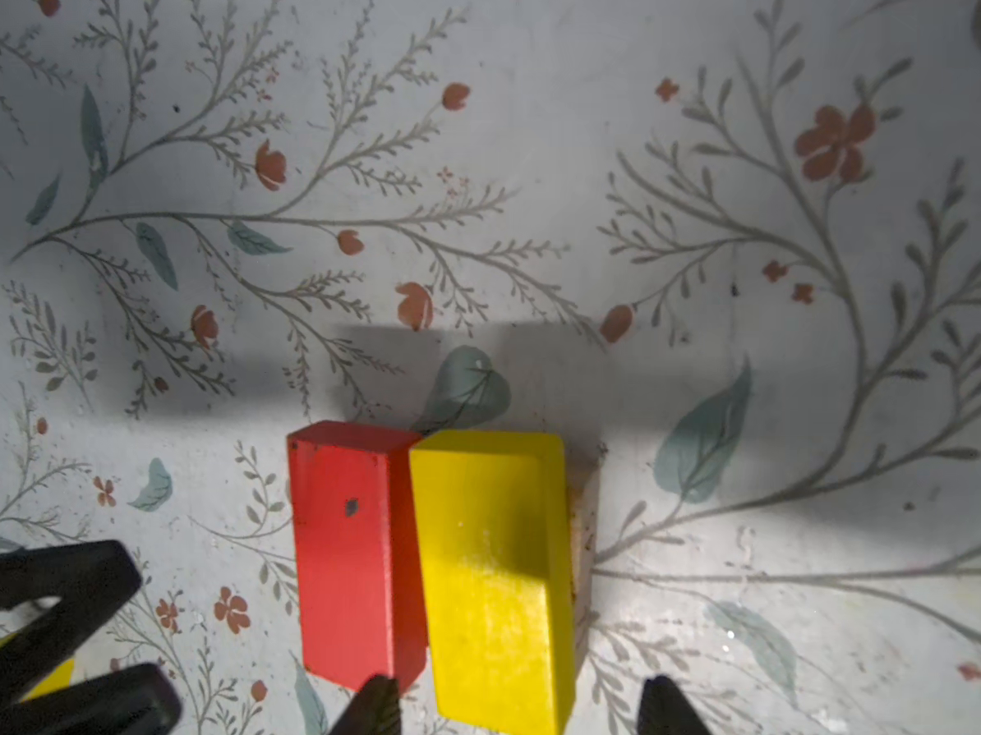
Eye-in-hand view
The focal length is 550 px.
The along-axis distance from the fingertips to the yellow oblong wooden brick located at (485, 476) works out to 3 cm.
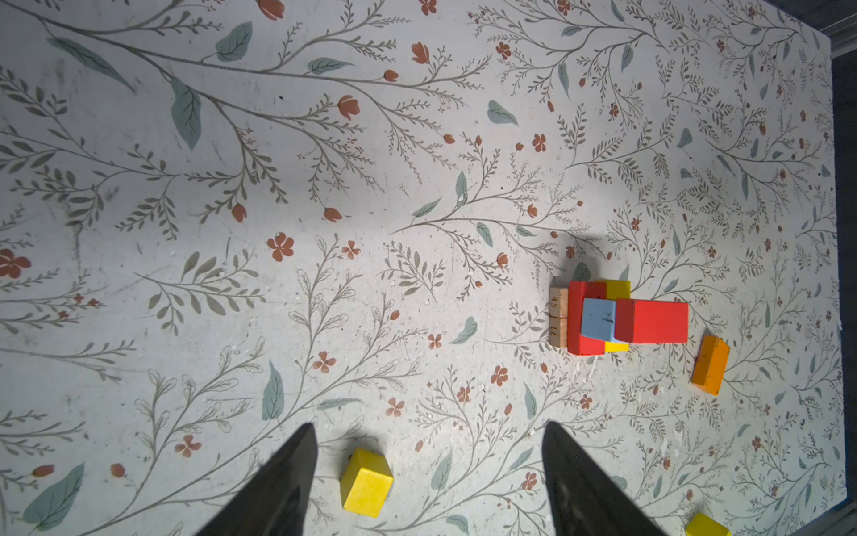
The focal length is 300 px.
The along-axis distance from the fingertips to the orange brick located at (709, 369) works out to 19 cm.
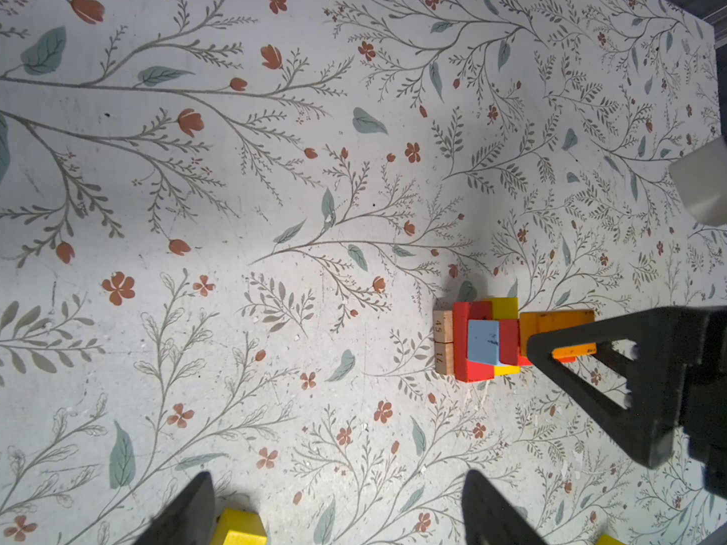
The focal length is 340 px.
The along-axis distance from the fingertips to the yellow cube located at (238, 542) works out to 5 cm.
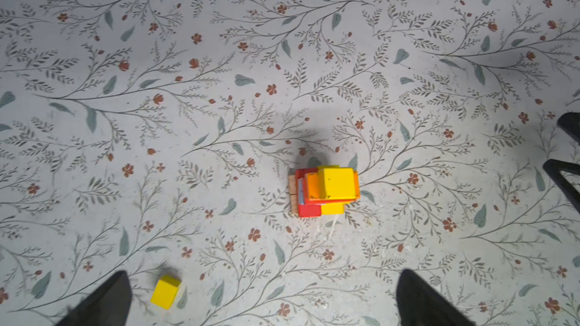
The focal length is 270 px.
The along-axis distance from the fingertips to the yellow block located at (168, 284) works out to 16 cm.
